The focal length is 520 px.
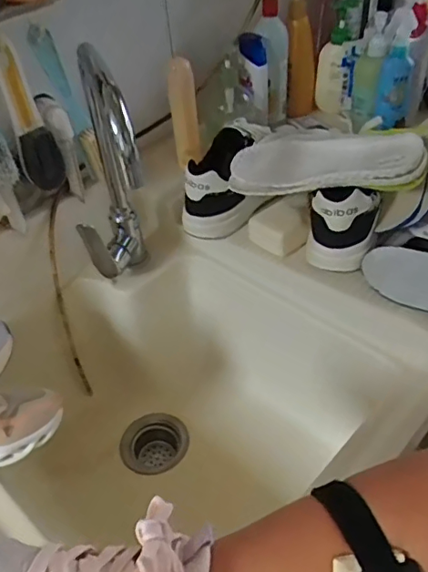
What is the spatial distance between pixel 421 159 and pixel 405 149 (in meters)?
0.024

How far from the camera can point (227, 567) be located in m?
0.281

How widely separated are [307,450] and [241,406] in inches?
4.78

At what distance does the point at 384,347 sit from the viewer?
64.0cm

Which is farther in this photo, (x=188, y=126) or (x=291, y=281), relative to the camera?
(x=188, y=126)

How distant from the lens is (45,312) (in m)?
0.760

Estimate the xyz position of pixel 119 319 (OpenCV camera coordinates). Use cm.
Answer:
(-14.5, 5.2, 79.3)

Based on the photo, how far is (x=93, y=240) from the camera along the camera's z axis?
69.9cm

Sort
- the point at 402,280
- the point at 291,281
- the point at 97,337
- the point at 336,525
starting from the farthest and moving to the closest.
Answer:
the point at 97,337
the point at 291,281
the point at 402,280
the point at 336,525

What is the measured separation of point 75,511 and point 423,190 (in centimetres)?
68.5

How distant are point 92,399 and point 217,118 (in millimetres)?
526

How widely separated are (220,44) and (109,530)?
0.783m

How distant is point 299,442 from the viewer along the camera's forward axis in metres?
0.798

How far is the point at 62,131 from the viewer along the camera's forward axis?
2.403 ft

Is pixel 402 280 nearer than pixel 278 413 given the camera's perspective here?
Yes

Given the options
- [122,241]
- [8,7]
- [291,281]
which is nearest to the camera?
[8,7]

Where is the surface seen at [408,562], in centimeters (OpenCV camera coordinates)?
(10.7, 15.2, 27.7)

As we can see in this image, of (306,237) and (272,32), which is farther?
(272,32)

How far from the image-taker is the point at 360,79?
0.974 m

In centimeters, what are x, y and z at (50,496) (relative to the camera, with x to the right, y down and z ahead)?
(-25.4, 32.8, 79.2)

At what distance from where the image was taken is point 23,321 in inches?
29.24

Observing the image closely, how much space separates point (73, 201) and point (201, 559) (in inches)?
24.89

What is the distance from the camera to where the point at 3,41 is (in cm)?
61.6
